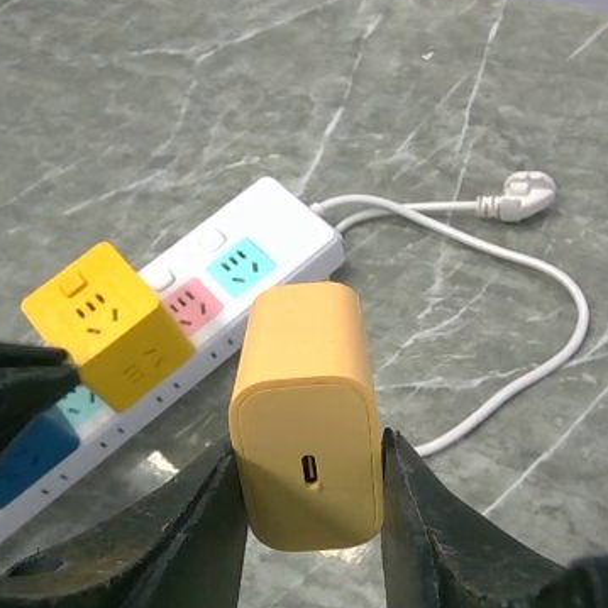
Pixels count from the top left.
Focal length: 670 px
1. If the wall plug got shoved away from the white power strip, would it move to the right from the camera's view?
yes
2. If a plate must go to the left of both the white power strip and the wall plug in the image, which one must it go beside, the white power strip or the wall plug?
the white power strip
